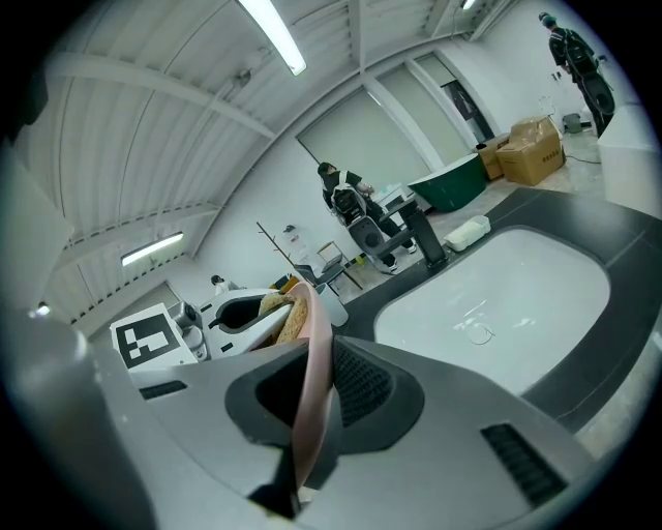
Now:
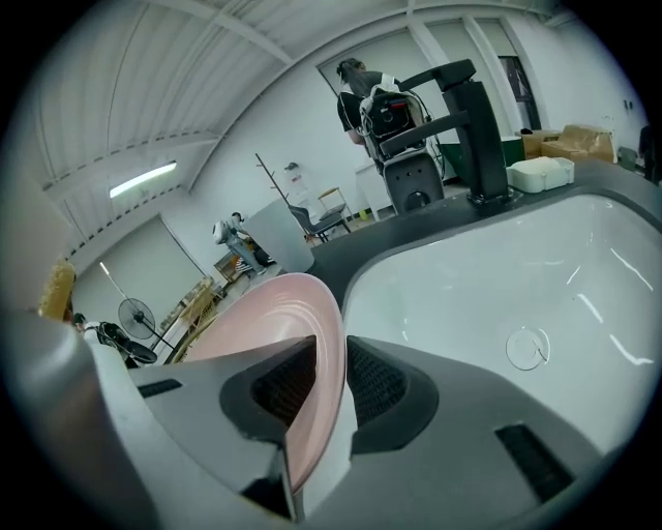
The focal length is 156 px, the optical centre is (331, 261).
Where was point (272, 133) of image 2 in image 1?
[266, 201]
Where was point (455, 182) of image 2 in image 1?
[431, 211]
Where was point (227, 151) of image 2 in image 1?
[227, 220]
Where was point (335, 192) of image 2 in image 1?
[331, 245]
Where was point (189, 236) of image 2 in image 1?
[197, 301]
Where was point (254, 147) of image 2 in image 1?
[252, 215]
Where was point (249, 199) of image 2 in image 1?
[252, 261]
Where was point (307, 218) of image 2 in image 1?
[312, 273]
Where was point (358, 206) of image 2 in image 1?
[353, 253]
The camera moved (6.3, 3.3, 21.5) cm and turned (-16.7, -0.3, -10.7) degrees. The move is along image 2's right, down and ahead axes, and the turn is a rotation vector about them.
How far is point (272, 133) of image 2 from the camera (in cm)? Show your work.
Same point in image 1: (266, 201)
Lens distortion: too large to triangulate
Depth by eye ≈ 210.6 cm
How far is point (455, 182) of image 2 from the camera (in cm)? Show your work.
Same point in image 1: (431, 211)
Lens distortion: too large to triangulate
Depth by eye ≈ 187.6 cm
